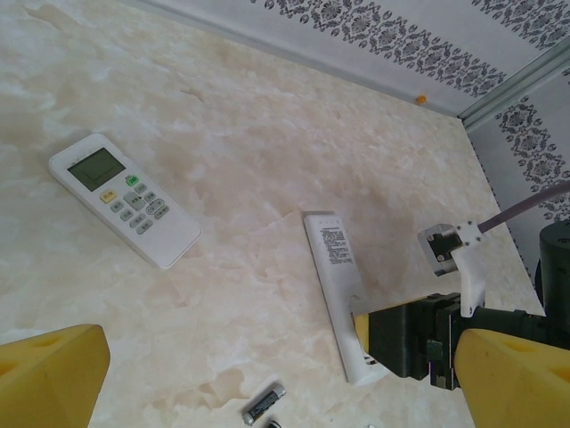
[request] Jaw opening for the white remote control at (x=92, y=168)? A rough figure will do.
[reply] Approximately 6 cm.
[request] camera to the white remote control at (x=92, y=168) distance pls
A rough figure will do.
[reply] Approximately 29 cm.
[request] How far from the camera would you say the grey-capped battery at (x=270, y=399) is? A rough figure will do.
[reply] Approximately 29 cm.
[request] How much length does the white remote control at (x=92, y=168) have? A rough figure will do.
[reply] Approximately 13 cm.
